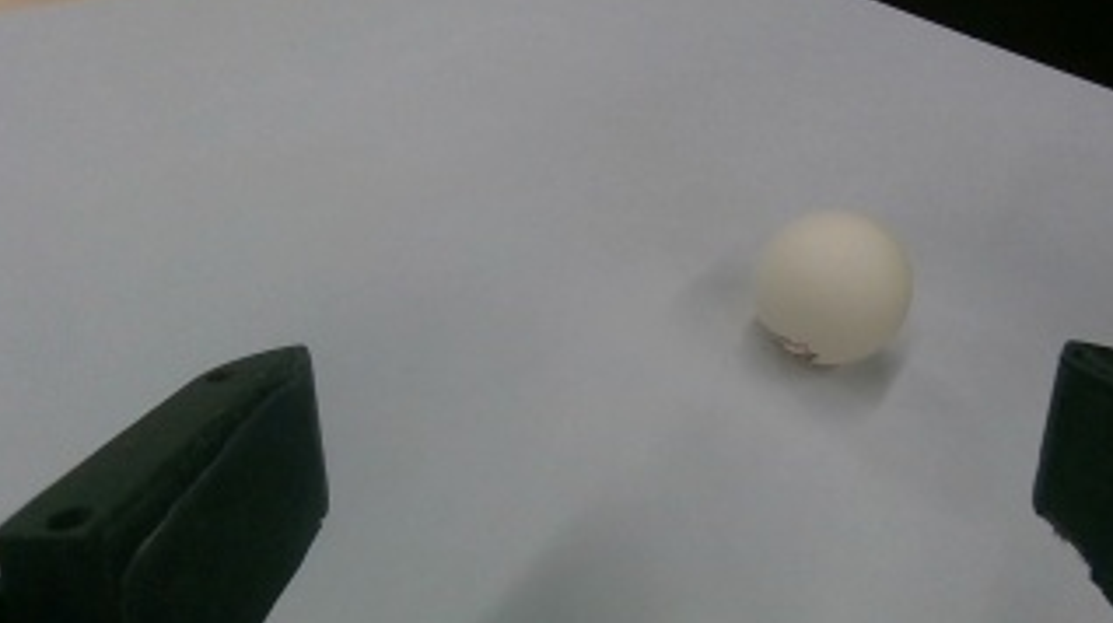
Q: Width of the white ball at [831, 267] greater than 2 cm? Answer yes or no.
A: Yes.
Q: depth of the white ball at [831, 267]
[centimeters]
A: 18 cm.
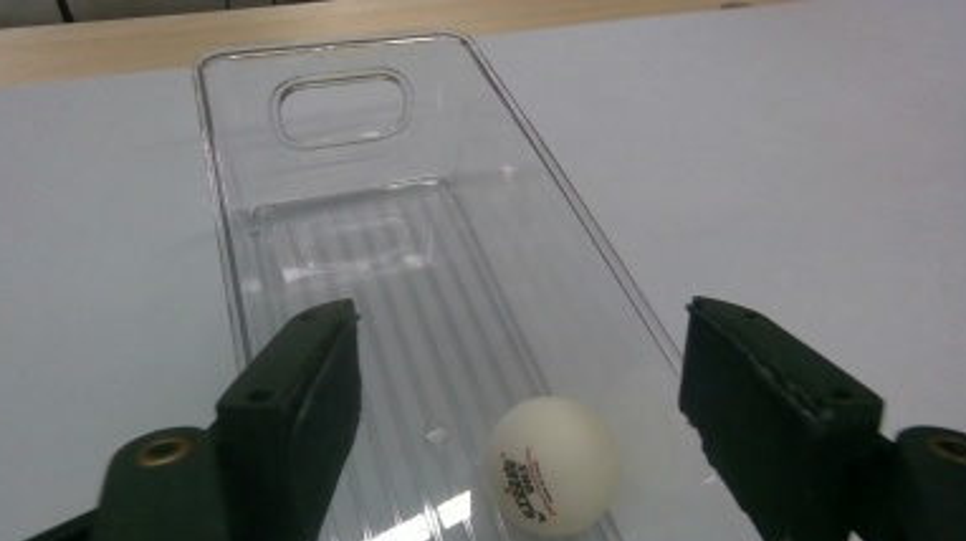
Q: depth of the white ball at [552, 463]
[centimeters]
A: 15 cm.
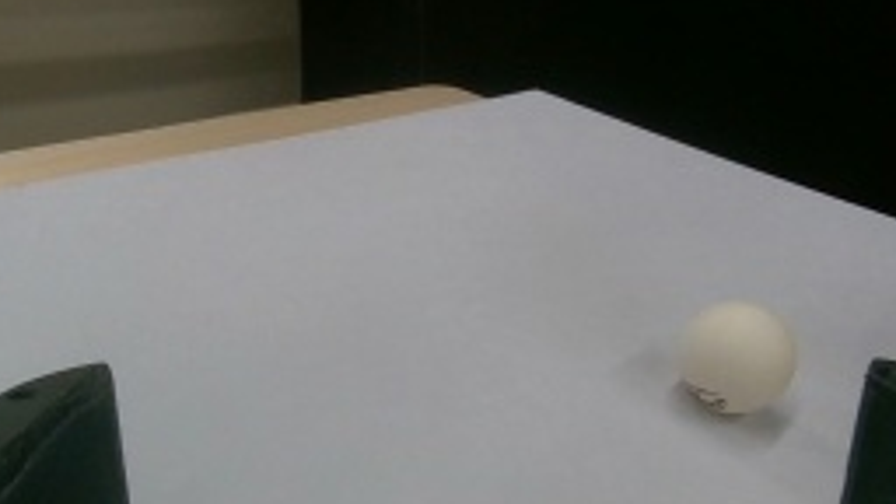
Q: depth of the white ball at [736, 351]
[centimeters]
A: 25 cm.
